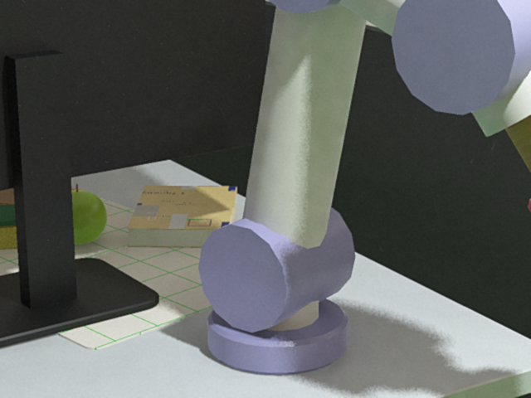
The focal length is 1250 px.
**Question:** Report the point-to-point distance between the book at (x=181, y=215) and point (x=5, y=206). A rough figure will do.
**Answer:** Roughly 0.2 m

**Question:** Report the point-to-point distance between point (x=350, y=61) and point (x=304, y=321). A rough figure will do.
**Answer:** Roughly 0.3 m

**Question:** Report the point-to-point distance between point (x=12, y=333) and point (x=261, y=326). A rough figure will do.
**Answer:** Roughly 0.3 m

**Question:** Report the point-to-point distance between point (x=238, y=205) and point (x=65, y=357). A rough figure will do.
**Answer:** Roughly 0.5 m

**Question:** From this vantage point, how far off is the book at (x=181, y=215)? A rough figure will do.
**Answer:** Roughly 1.6 m

**Question:** Determine whether point (x=238, y=205) or point (x=12, y=333) is closer to the camera.
**Answer:** Point (x=12, y=333)

